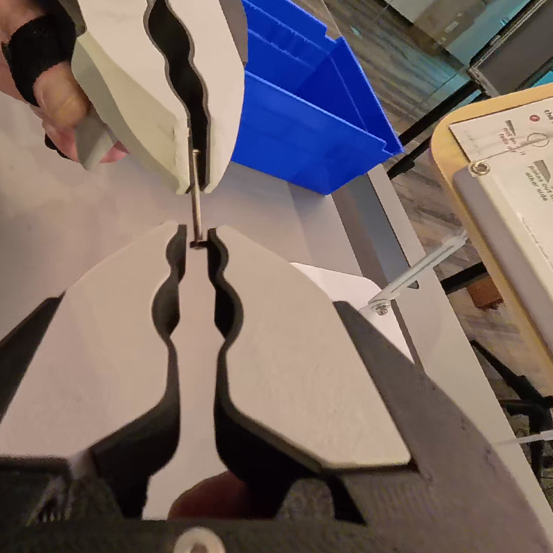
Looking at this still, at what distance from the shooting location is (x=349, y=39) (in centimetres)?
412.8

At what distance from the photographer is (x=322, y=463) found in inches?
2.67

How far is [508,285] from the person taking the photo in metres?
0.317

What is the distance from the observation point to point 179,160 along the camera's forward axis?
0.412 ft

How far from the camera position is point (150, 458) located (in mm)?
72

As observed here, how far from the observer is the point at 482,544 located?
6.3 centimetres

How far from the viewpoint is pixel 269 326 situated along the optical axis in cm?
9.0

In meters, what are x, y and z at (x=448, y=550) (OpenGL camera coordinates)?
(0.020, -0.034, -0.062)

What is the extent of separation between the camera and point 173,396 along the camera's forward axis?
0.073 meters

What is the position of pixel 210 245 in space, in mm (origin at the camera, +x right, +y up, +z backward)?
(-21, 9, -122)

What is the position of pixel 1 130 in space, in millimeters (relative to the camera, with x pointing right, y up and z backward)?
(-203, 105, -274)

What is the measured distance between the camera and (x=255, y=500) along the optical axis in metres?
0.195
